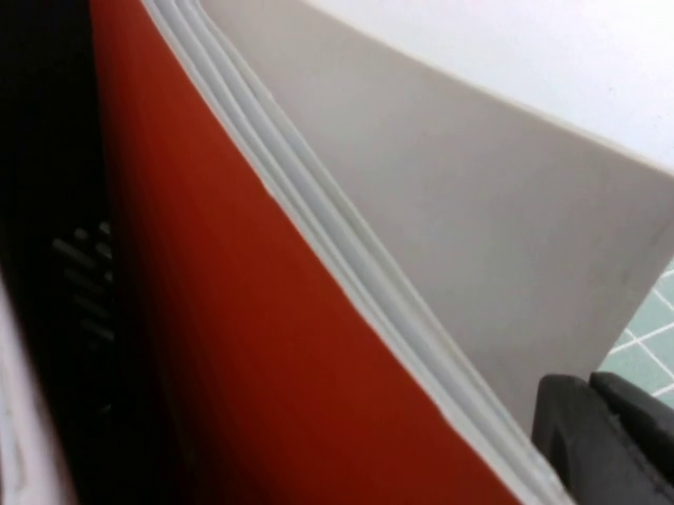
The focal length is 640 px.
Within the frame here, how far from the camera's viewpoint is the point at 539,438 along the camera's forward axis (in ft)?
0.364

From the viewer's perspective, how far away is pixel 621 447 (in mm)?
87

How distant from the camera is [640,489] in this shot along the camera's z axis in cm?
7.7

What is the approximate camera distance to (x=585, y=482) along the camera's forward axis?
79 mm

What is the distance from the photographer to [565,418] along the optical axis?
0.097 meters

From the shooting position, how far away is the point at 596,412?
0.316 ft
